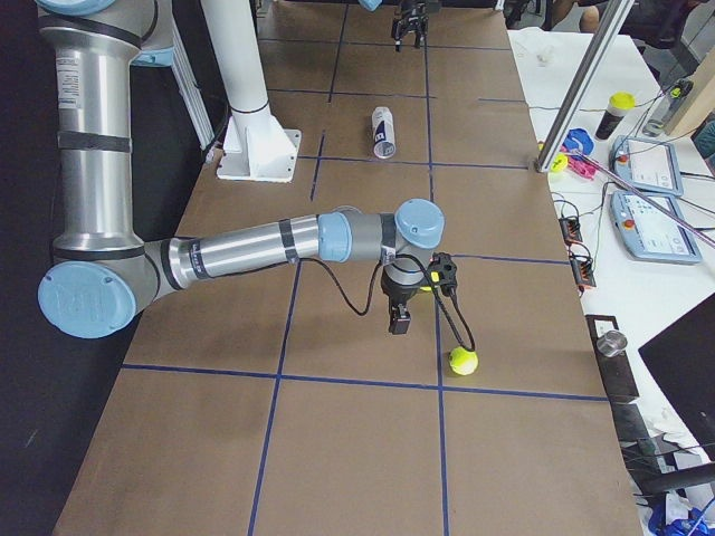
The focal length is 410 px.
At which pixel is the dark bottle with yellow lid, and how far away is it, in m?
(619, 103), 1.557 m
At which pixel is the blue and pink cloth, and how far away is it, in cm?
(580, 140), 167.6 cm
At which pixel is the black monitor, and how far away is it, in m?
(682, 355), 0.881 m
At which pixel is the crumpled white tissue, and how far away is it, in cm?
(537, 47), 210.3 cm
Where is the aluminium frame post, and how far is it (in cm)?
(613, 17), 101.6 cm
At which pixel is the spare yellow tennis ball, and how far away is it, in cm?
(559, 163), 155.3 cm
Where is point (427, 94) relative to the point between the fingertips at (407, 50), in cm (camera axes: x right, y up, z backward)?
11.1, -6.2, -23.0
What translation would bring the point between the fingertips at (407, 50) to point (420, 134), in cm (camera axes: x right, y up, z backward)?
6.1, -27.3, -8.5
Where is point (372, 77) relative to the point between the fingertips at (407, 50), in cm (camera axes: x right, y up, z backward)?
-11.2, 3.9, -30.2
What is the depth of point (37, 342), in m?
0.86
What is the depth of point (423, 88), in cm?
172.2
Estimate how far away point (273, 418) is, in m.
0.96
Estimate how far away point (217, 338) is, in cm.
107.8
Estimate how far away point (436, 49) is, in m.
1.91
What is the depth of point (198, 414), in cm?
96.9
